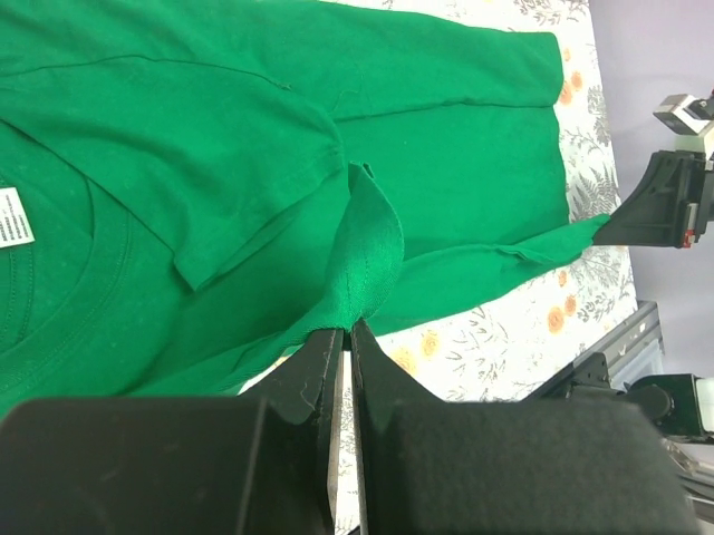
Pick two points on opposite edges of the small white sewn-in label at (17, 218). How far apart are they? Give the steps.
Actual size: about 2.9 cm
Edges: (17, 192), (17, 244)
Apparent size = 244 - 192 = 52 px
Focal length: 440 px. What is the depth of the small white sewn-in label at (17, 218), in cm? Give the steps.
Depth = focal length * actual size / apparent size = 440 * 2.9 / 52 = 24.5 cm
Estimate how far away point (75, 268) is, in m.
0.25
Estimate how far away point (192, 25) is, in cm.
28.8
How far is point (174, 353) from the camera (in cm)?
27.7
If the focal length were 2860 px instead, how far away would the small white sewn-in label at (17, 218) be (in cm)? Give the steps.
Depth = focal length * actual size / apparent size = 2860 * 2.9 / 52 = 159.5 cm
